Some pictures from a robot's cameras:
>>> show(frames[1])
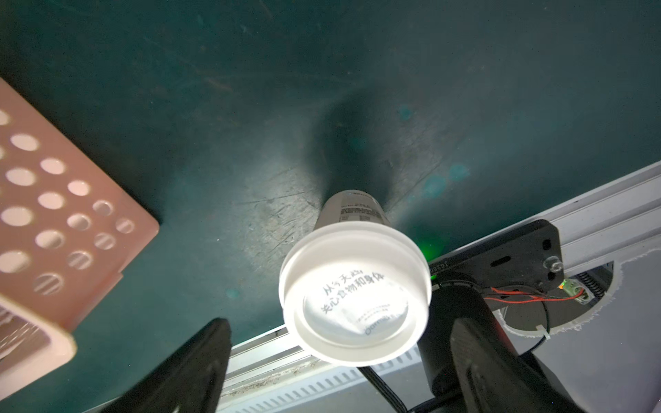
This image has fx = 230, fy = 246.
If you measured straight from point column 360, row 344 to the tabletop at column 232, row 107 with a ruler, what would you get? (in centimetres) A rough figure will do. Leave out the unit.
14
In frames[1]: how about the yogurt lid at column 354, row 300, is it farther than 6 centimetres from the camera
yes
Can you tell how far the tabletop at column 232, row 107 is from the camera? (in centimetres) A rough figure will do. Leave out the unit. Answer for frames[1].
14
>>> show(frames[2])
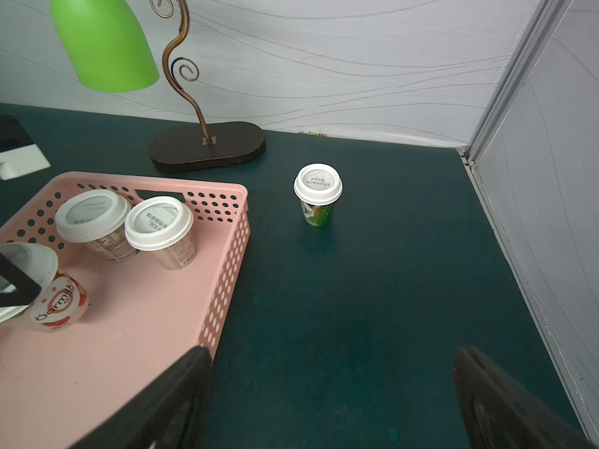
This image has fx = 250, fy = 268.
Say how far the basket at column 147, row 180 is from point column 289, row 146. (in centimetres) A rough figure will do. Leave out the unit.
29
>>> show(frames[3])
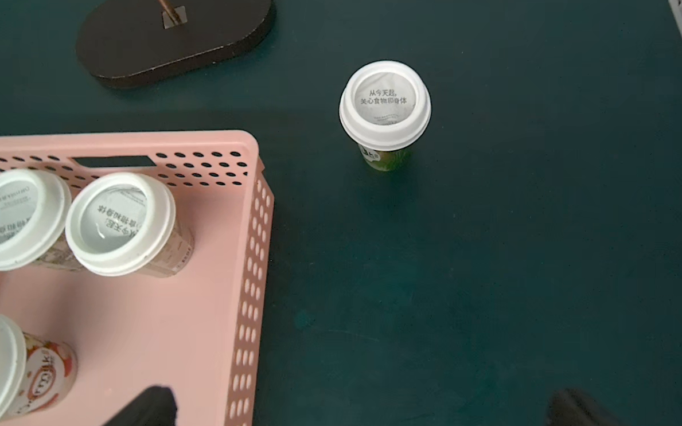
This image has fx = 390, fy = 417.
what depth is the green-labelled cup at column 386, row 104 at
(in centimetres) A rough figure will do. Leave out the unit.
30
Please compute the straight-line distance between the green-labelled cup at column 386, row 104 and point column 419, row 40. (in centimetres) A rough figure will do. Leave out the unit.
16
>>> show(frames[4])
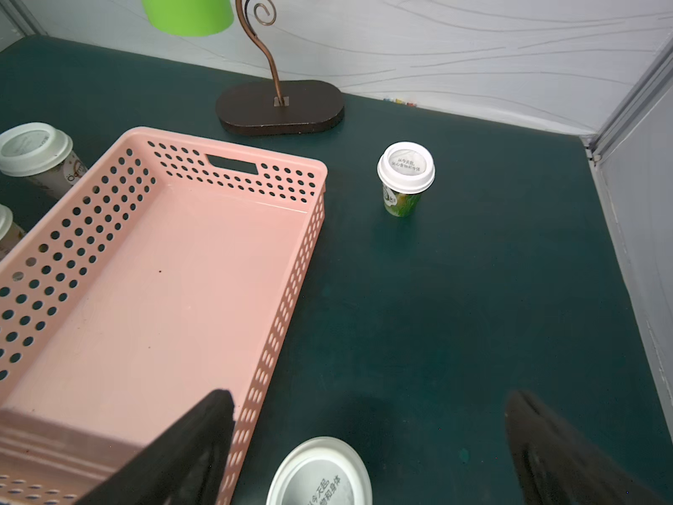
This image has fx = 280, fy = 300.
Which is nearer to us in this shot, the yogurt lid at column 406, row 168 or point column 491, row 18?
yogurt lid at column 406, row 168
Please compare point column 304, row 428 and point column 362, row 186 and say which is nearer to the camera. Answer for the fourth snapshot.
point column 304, row 428
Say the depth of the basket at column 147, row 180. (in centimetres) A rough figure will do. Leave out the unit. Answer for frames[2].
37
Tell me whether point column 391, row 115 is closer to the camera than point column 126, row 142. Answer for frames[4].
no
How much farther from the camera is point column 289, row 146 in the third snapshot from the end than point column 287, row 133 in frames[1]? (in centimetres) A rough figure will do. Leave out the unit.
42
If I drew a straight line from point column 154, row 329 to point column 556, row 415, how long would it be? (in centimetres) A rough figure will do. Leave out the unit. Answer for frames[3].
32
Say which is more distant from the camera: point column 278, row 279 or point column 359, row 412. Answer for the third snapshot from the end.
point column 278, row 279
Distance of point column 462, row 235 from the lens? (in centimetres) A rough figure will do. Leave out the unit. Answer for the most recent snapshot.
39
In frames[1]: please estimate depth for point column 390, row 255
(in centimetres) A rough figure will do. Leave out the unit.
9
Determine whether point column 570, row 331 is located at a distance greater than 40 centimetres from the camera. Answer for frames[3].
no
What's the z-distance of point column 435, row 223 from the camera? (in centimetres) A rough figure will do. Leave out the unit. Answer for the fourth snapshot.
40
